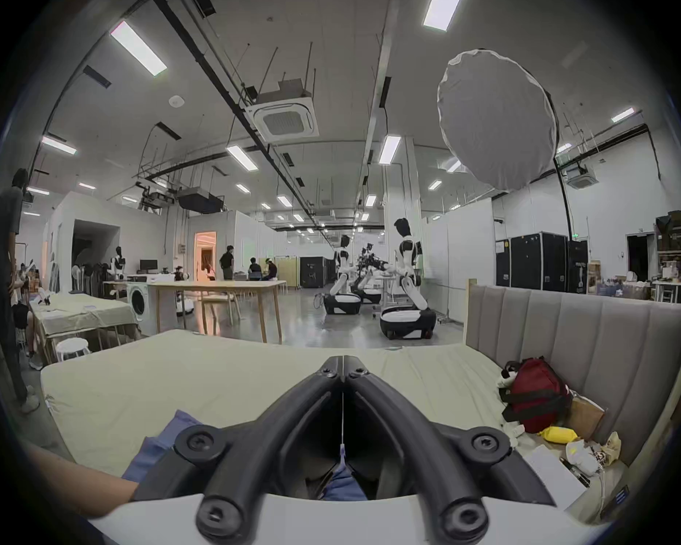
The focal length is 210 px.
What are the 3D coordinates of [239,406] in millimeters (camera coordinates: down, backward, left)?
(428, -523, 324)

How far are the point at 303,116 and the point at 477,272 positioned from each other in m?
3.443

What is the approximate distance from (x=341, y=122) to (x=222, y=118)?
334.7 centimetres

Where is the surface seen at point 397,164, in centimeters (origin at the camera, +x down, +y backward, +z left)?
(-340.9, -580.4, -179.2)

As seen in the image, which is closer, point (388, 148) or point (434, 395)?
point (434, 395)

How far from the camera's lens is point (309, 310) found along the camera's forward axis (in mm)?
4423

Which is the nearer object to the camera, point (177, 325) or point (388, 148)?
point (177, 325)

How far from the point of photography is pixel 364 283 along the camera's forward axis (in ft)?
16.539

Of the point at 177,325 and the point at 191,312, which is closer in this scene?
the point at 177,325

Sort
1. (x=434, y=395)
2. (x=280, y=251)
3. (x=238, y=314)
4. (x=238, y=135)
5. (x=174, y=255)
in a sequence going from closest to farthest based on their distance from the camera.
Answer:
(x=434, y=395), (x=238, y=314), (x=238, y=135), (x=174, y=255), (x=280, y=251)

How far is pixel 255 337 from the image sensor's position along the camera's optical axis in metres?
2.560

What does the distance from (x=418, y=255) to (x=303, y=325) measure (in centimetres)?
206.8

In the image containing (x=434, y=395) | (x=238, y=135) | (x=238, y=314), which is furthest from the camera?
(x=238, y=135)

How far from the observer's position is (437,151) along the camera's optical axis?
5992 mm

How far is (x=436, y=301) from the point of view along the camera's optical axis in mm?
3440

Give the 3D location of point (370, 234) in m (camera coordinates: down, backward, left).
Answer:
(-1.577, -8.439, -1.264)

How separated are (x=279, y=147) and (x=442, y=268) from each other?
252.12 inches

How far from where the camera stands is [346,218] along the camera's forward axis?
8.864m

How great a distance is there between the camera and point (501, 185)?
913 millimetres

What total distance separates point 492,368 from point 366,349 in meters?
0.655

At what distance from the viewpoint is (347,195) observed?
8903 mm

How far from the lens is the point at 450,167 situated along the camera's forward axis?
658.0 cm

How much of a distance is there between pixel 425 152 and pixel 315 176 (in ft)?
15.187
